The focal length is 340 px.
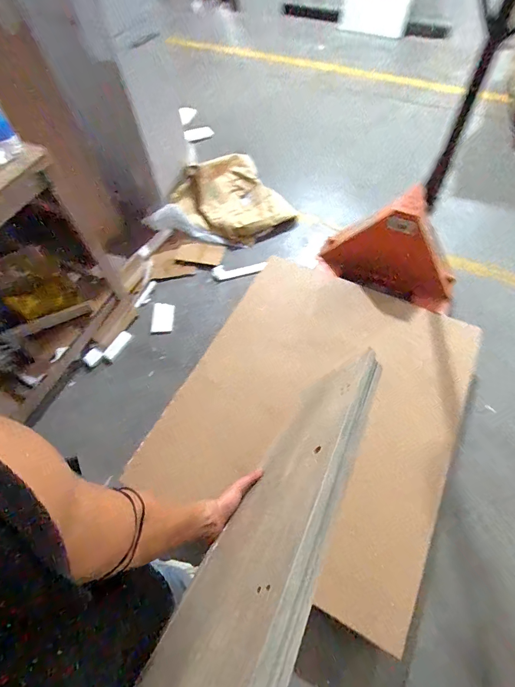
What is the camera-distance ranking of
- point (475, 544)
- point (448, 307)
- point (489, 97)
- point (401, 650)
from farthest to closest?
point (489, 97)
point (448, 307)
point (475, 544)
point (401, 650)

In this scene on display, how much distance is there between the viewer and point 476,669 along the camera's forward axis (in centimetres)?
109.9

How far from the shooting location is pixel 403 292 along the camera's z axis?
152.7 cm

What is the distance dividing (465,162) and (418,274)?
1.002 metres

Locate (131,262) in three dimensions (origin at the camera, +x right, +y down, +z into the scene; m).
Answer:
(-0.672, -0.433, 1.835)

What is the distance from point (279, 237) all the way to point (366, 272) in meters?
0.627

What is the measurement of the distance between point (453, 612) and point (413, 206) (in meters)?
1.614

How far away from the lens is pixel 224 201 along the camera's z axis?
6.534ft

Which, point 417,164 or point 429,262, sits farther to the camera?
point 417,164

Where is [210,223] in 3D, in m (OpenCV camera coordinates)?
(-0.270, -0.687, 1.971)

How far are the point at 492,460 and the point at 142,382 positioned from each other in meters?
1.609

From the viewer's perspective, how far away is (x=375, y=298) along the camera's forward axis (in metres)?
1.594

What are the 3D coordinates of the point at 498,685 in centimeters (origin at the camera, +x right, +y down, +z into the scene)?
(74.0, 105.2, 105.5)

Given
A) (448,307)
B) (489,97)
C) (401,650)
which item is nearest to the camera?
(401,650)

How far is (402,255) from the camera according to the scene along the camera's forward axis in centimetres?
150.1

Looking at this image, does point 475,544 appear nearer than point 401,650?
No

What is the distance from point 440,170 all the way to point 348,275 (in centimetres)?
55.5

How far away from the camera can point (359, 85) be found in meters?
2.124

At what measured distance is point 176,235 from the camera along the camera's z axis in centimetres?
199.2

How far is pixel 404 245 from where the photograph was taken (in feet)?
4.870

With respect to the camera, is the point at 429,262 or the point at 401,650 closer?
the point at 401,650

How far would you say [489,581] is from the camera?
4.104ft

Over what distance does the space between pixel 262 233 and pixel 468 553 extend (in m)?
1.783
